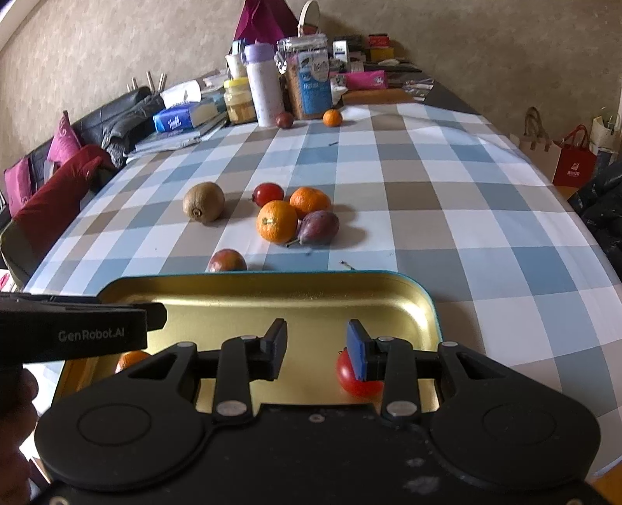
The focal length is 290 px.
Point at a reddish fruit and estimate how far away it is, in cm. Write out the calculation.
Pixel: (268, 192)
Opposite edges: (251, 199), (282, 188)
Size in the image = sqrt((282 - 251)^2 + (199 - 188)^2) = 33 px
Physical size: about 3.8 cm
Depth = focal length * physical size / size in the image = 290 * 3.8 / 33 = 33.4 cm
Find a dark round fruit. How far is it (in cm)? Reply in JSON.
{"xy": [228, 260], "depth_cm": 24.9}
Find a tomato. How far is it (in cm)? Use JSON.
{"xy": [359, 388], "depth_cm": 16.2}
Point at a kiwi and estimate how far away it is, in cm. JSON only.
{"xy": [204, 200], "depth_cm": 31.7}
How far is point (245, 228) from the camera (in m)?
0.328
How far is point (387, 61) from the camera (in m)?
1.092
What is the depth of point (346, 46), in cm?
74.4
